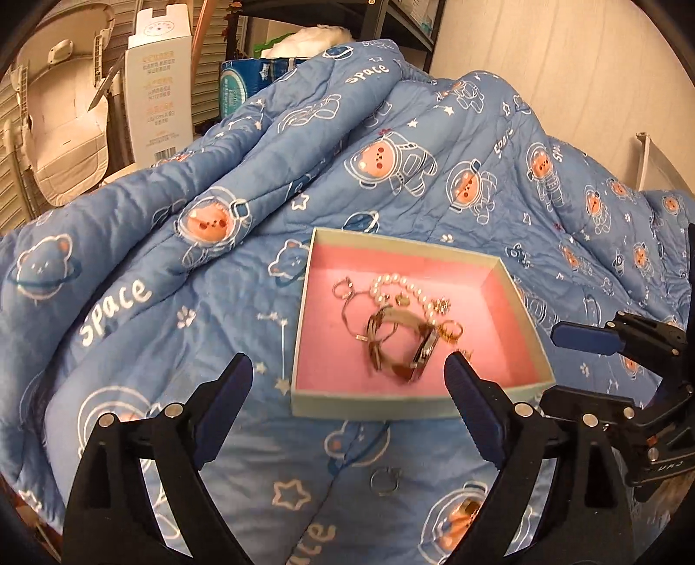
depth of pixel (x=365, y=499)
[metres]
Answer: Approximately 0.125 m.
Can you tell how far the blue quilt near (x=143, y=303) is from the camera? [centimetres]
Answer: Approximately 16.0 cm.
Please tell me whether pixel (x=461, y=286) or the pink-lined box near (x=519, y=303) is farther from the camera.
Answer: Pixel (x=461, y=286).
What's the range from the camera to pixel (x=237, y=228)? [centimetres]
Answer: Approximately 23.4 cm.
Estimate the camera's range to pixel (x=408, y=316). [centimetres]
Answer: Approximately 22.4 cm.
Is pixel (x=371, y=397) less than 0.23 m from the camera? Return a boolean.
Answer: True
